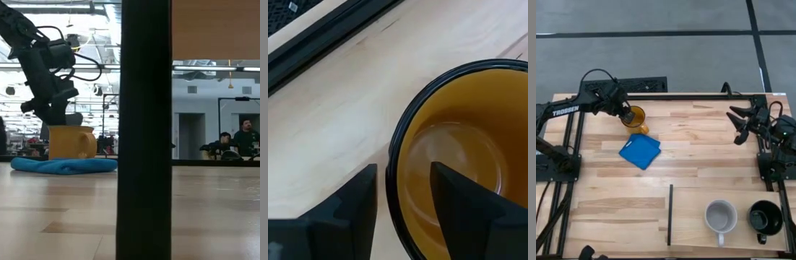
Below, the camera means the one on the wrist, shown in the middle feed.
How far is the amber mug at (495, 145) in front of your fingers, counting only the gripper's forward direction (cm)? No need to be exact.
Looks like 7 cm.

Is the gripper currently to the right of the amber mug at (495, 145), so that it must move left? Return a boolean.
False

